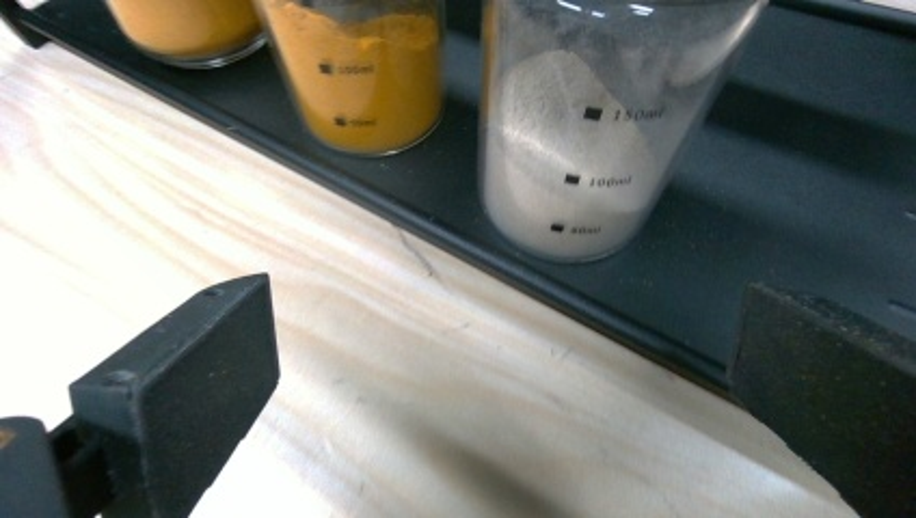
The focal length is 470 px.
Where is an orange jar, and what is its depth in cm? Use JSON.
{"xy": [357, 70], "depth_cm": 14.4}
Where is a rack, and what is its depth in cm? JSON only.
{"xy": [778, 249], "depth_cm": 15.1}
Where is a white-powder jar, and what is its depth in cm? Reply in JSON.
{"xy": [603, 130], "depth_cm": 10.7}
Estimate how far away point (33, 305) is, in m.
0.164
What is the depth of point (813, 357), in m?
0.072
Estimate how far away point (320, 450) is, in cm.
13.7
